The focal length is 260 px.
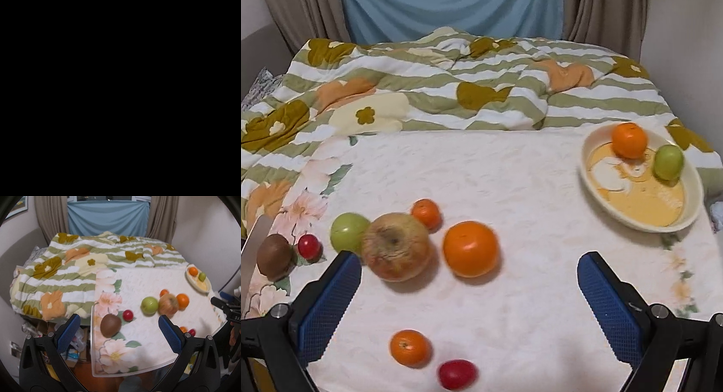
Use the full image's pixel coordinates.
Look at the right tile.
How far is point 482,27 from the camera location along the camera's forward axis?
132.2cm

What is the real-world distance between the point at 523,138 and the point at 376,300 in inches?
12.19

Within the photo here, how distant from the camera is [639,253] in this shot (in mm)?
269

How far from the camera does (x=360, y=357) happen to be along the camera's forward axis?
0.699 feet

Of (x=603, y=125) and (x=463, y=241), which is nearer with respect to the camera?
(x=463, y=241)

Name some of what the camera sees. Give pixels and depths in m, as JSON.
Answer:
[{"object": "red fruit", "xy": [457, 374], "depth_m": 0.190}, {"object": "striped floral duvet", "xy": [445, 90], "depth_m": 0.786}, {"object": "large yellow-red apple", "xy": [396, 246], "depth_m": 0.236}, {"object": "white floral table", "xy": [531, 188], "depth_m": 0.341}, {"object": "cream plate", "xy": [689, 197], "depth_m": 0.289}, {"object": "brown kiwi", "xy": [274, 255], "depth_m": 0.253}]

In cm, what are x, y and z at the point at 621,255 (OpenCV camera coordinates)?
(16.3, 7.2, 27.1)

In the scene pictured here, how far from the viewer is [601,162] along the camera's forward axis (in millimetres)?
354

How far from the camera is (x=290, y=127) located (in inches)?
31.51

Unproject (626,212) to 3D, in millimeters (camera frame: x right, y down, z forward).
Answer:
(183, 23, 298)

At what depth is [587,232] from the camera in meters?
0.294

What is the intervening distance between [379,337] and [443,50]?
1104mm

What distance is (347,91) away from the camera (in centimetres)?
82.7

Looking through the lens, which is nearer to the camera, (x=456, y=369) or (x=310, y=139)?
(x=456, y=369)

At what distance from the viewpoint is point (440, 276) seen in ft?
0.897

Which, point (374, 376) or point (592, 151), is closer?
point (374, 376)

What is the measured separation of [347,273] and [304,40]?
5.708ft

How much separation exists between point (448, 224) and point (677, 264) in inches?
11.61
